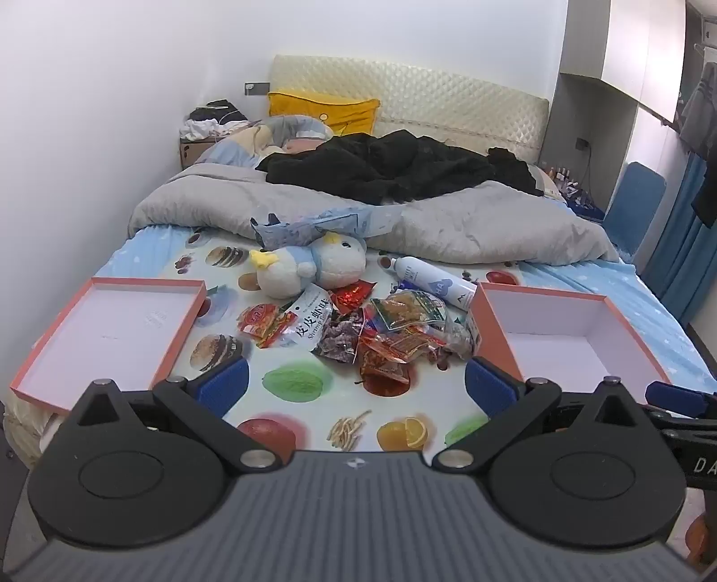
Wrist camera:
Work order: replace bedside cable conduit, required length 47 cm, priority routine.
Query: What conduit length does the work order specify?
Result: 47 cm
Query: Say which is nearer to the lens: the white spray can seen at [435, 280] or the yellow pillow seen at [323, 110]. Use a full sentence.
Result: For the white spray can seen at [435, 280] versus the yellow pillow seen at [323, 110], closer to the camera is the white spray can.
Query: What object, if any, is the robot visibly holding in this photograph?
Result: The robot is not visibly holding any object.
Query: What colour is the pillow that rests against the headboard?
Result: Yellow
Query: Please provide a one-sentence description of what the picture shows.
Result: The picture shows a bed with rumpled covers, packaged snacks, soft toys and two open box-like trays, with dark robot parts in the foreground.
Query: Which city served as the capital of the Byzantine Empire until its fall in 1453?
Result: Constantinople
